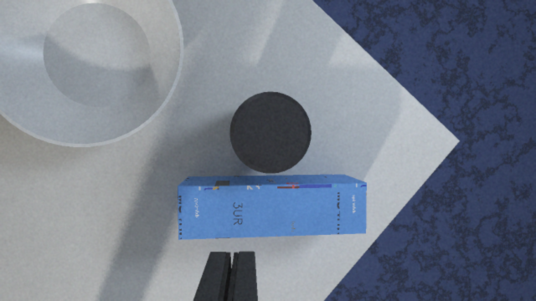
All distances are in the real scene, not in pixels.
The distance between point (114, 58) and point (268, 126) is 21cm.
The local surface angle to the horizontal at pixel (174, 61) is 53°.
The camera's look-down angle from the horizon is 84°.
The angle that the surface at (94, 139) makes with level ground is 54°.
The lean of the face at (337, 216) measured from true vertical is 90°.
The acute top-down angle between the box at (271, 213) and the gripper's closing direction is 0°.
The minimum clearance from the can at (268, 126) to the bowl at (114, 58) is 7cm.
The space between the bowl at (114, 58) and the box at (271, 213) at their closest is 7cm.
